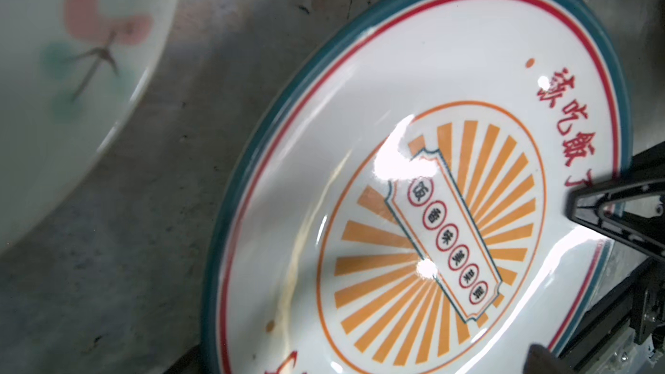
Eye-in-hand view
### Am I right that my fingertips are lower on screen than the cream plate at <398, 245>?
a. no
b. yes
b

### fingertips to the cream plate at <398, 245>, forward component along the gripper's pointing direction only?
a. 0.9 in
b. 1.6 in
b

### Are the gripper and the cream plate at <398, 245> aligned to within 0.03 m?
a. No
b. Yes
b

